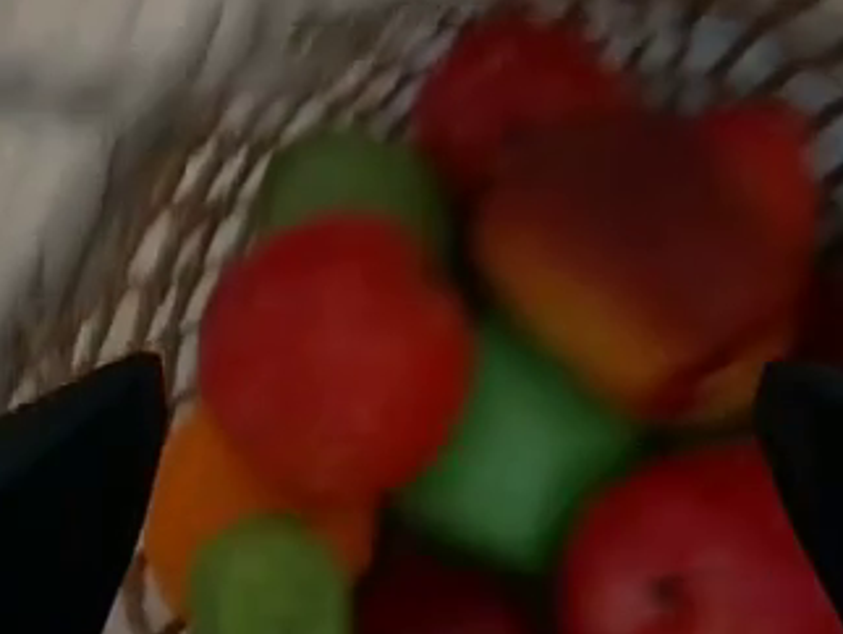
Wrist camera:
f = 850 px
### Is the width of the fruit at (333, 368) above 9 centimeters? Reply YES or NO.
NO

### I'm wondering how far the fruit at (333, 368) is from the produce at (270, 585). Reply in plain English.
approx 6.0 centimeters

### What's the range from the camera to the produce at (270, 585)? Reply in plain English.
I'd estimate 21.3 centimeters.

